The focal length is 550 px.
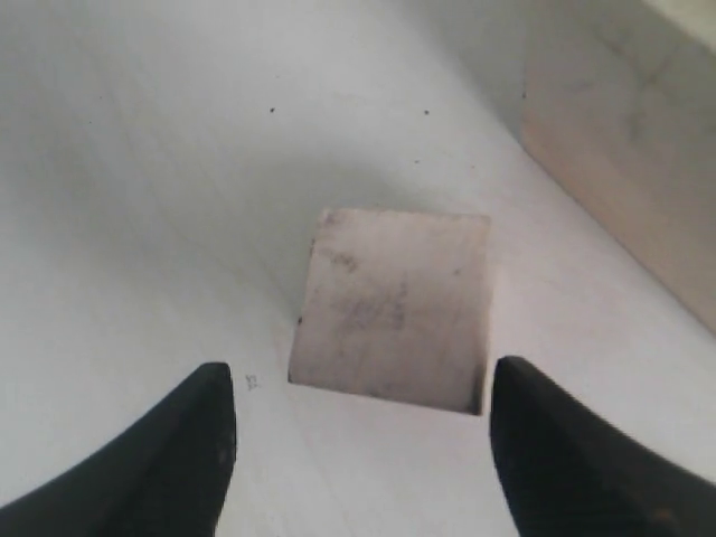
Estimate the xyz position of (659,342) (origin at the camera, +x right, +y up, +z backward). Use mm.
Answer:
(73, -23, -134)

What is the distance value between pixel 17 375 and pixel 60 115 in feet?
0.313

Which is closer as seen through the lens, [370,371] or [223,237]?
[370,371]

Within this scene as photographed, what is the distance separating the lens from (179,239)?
180 mm

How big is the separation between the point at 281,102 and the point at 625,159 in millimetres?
113

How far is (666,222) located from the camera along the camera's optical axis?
11.2cm

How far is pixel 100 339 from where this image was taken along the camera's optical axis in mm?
177

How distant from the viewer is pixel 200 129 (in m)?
0.190

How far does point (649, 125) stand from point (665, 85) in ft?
0.039

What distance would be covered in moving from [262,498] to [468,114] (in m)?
0.123

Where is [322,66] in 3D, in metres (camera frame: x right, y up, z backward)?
(-0.011, 0.060, -0.184)

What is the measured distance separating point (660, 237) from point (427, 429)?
7.1cm

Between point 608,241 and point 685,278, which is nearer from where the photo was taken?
point 685,278

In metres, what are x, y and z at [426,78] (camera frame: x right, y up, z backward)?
(0.022, 0.053, -0.172)

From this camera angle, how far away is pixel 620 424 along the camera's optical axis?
13.1 cm

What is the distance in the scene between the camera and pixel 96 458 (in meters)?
0.081

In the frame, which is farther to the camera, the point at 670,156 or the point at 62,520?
the point at 670,156

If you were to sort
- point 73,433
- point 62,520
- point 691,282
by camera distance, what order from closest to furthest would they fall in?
point 62,520, point 691,282, point 73,433

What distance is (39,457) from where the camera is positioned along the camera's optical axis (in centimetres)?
17.0

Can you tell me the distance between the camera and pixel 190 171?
186 mm

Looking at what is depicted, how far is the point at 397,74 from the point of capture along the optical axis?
0.176 meters

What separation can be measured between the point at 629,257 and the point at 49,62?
8.63 inches

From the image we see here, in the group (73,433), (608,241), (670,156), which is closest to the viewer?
(670,156)
